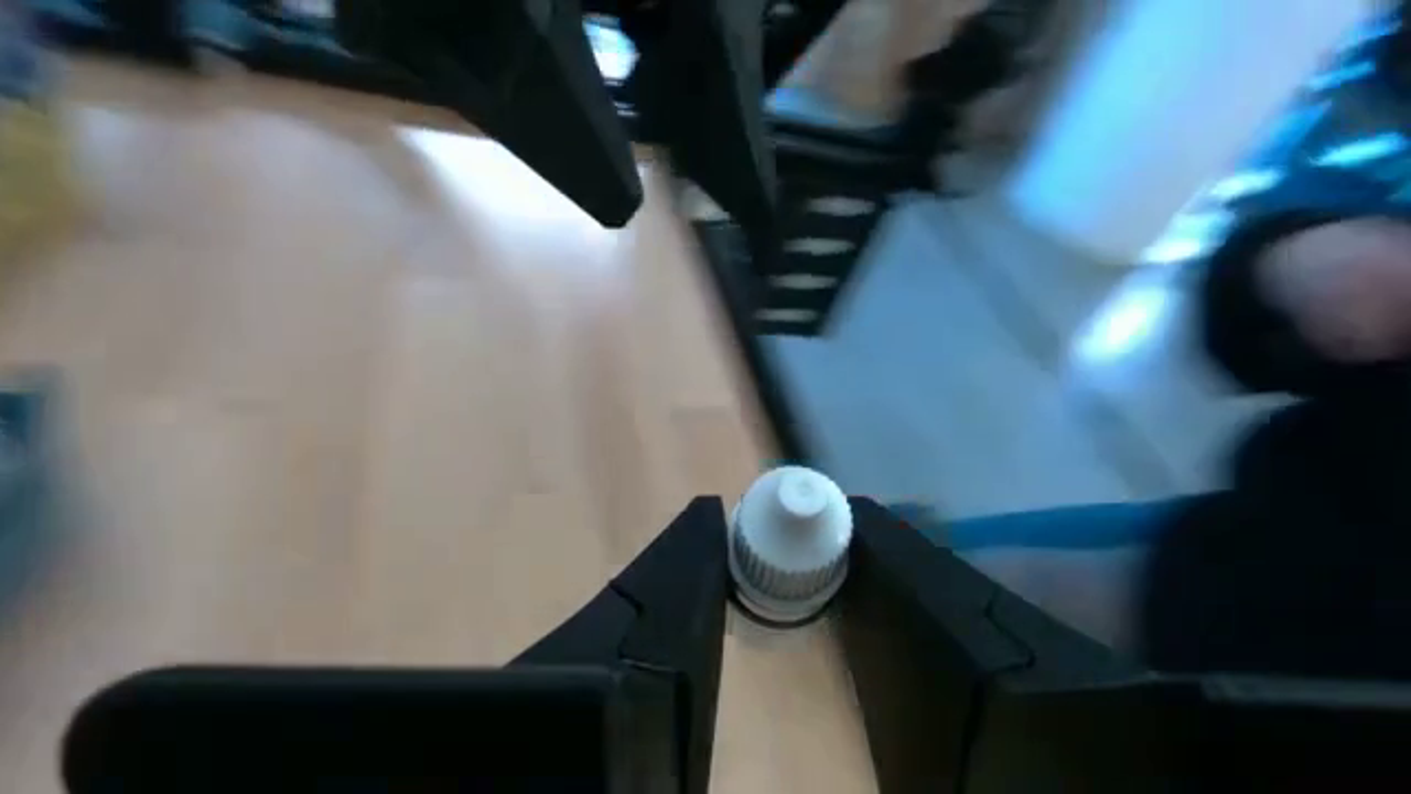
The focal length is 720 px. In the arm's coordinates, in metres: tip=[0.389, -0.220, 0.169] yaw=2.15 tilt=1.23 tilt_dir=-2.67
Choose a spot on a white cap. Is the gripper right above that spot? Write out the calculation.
White cap: at (788, 537)
Going straight down, the gripper lands: below the picture
Error right in the picture ≈ -0.006 m
Error up in the picture ≈ -0.015 m, after correcting for the viewing angle (in raw pixels, the point is above the landing spot)
Picture right, in the arm's axes = (cos(yaw), sin(yaw)) = (cos(2.15), sin(2.15)) = (-0.547, 0.837)
Picture up, in the arm's axes = (-sin(yaw), cos(yaw)) = (-0.837, -0.547)
Move = error right × picture right + error up × picture up = -0.006 × (-0.547, 0.837) + (-0.015) × (-0.837, -0.547) = (0.016, 0.003) m
Target = tip + move = (0.389, -0.220) + (0.016, 0.003) = (0.405, -0.217) m
Length of the move = √(0.016² + 0.003²) = 0.016 m
Lined up (within 0.02 m)? 0.016 < 0.02, so yes
